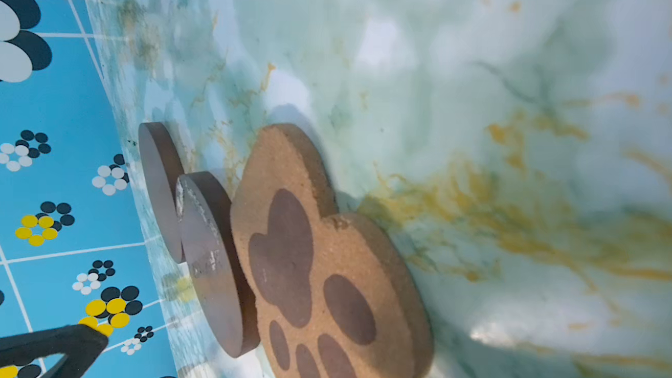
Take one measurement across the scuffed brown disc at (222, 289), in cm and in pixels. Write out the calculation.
Physical size ~ 10.2 cm
Endpoints: (193, 173), (239, 355)
Size in pixels = sqrt((239 - 193)**2 + (355 - 173)**2) = 188 px
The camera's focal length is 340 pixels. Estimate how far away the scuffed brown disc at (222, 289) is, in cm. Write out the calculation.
Depth = focal length * physical size / size in pixels = 340 * 10.2 / 188 = 18.4 cm
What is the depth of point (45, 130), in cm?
50.5
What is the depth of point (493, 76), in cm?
6.0
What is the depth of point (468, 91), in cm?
6.4
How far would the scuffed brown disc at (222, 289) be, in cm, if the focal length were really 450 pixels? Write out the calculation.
Depth = focal length * physical size / size in pixels = 450 * 10.2 / 188 = 24.4 cm
